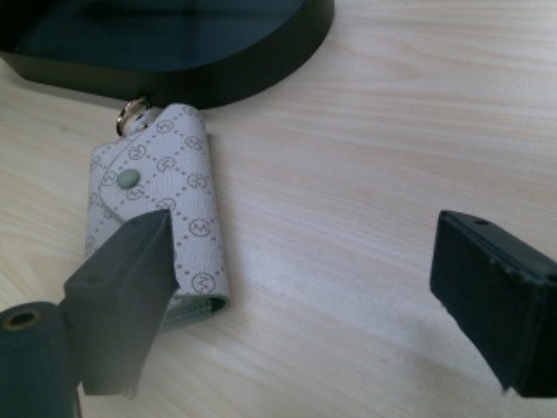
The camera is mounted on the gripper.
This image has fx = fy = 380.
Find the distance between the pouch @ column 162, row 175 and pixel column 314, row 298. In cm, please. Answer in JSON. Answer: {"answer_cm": 8.4}
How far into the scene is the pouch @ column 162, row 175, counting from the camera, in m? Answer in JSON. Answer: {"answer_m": 0.167}
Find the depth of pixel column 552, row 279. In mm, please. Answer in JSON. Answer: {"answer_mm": 66}
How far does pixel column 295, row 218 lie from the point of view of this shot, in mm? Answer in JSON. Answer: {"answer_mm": 169}
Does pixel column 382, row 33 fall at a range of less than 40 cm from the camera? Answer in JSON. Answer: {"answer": true}
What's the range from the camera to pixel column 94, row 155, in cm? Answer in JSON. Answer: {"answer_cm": 19.4}
